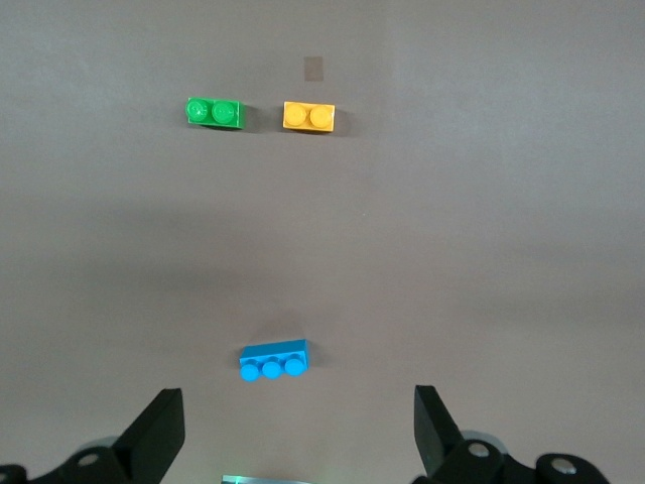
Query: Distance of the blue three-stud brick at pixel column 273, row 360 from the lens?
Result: Looks like 54.6 centimeters.
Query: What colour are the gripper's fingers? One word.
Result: Black
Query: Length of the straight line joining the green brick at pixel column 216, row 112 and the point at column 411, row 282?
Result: roughly 34.7 centimeters
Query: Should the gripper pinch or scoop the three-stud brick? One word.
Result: Pinch
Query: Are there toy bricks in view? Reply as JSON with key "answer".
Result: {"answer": "yes"}
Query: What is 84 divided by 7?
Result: It's 12
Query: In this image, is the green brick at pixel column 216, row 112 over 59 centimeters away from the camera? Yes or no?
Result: No.
